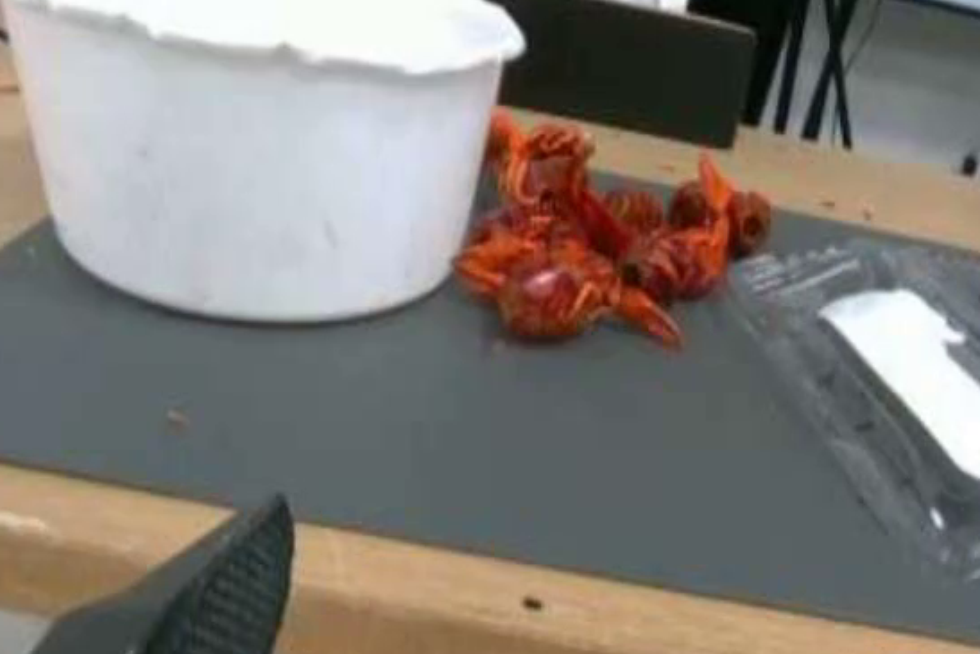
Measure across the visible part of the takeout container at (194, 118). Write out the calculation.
Actual span ≈ 18.0 cm
Edges: (22, 84), (475, 175)
Apparent span = √((475 - 22)² + (175 - 84)²) = 462 px
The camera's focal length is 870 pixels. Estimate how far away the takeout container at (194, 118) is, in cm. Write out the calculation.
Depth = focal length × actual span / apparent span = 870 × 18.0 / 462 = 33.9 cm
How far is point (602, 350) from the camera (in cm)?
39.6
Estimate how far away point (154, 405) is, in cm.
30.4
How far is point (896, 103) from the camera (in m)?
3.027
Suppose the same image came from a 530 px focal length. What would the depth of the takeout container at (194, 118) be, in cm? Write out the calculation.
Depth = focal length × actual span / apparent span = 530 × 18.0 / 462 = 20.6 cm
